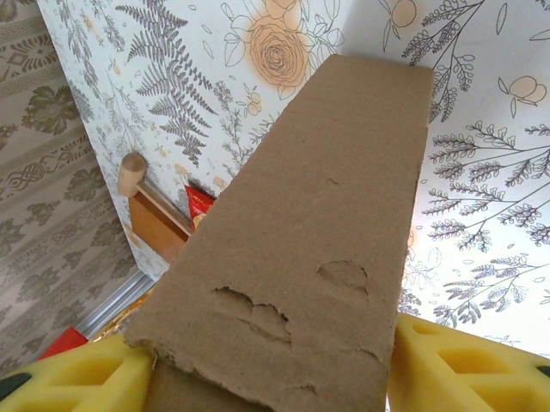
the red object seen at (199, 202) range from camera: 35 centimeters
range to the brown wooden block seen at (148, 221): 47 centimeters
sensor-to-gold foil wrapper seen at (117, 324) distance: 40 centimeters
